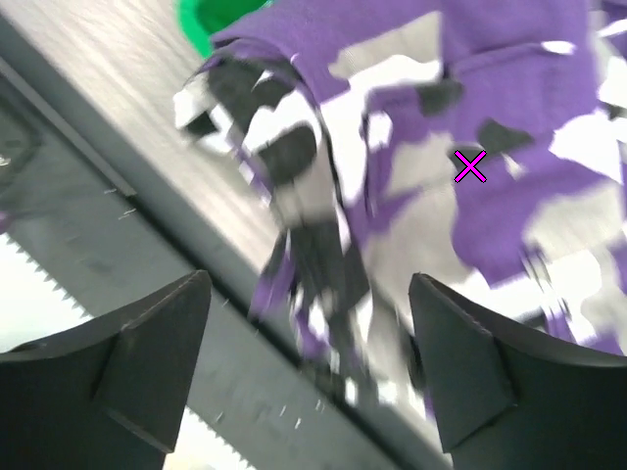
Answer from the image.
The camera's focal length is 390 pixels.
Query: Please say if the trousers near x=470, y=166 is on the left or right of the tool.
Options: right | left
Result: right
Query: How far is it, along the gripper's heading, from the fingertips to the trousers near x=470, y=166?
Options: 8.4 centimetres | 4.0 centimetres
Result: 8.4 centimetres
